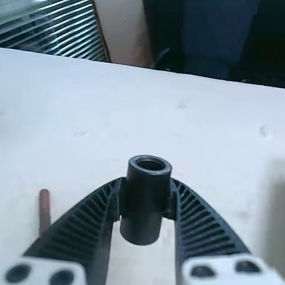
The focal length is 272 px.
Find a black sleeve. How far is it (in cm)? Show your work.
Location: (148, 177)
Opposite edges: (141, 244), (148, 155)
Size in pixels = sqrt((148 - 141)^2 + (244 - 155)^2) = 89 px
Physical size: about 4.4 cm
Distance from the camera = focal length * physical size / size in pixels = 272 * 4.4 / 89 = 13.4 cm
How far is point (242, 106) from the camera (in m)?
0.415
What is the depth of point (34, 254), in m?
0.083
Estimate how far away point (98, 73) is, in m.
0.522
